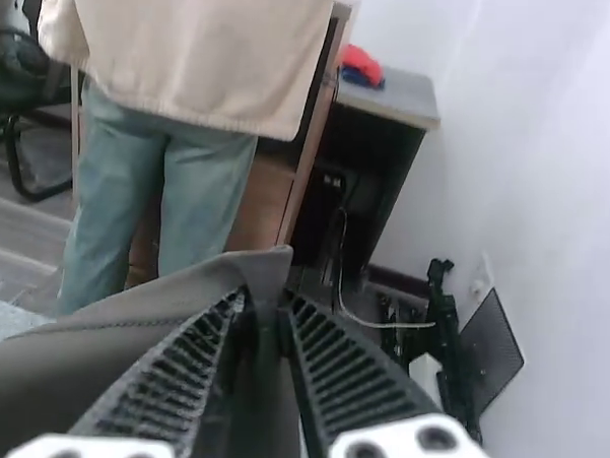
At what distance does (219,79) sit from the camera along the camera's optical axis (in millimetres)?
687

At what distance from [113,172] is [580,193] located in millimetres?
987

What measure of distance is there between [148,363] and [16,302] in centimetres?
142.1

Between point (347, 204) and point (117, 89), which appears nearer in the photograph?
point (117, 89)

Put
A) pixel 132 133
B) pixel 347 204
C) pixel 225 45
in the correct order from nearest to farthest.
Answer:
1. pixel 225 45
2. pixel 132 133
3. pixel 347 204

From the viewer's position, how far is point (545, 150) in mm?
1255

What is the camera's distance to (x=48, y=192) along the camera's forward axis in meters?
1.660

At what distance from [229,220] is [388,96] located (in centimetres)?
65.2

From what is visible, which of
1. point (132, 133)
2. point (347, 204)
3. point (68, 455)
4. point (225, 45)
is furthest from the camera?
point (347, 204)

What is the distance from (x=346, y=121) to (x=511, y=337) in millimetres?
760

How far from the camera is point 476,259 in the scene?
148.9 centimetres

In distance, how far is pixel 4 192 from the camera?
162.8 cm

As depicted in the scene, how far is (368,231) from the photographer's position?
1640 millimetres

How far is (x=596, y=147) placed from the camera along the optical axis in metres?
1.045

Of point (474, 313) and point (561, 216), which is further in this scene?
point (474, 313)

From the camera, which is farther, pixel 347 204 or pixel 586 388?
pixel 347 204

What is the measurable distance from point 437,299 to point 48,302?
1.218m

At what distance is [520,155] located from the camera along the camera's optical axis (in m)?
1.373

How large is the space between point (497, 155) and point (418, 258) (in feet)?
1.475

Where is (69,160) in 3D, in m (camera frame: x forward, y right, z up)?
(1.866, -0.958, 0.277)

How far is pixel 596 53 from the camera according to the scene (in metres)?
1.145

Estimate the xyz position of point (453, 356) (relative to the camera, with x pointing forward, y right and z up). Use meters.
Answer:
(1.342, 0.426, -0.368)

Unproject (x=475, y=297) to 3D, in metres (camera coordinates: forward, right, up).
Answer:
(1.408, 0.514, -0.205)
